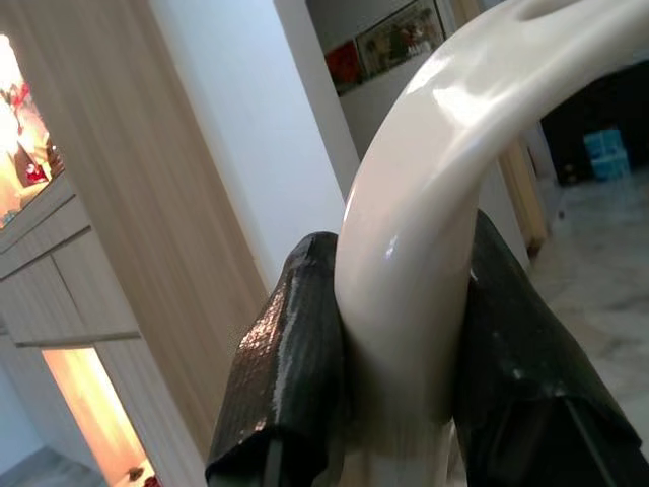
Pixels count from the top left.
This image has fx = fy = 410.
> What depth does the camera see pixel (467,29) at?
6.5 cm.
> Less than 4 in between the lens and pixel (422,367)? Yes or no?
Yes.
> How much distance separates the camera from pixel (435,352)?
6.2 cm.
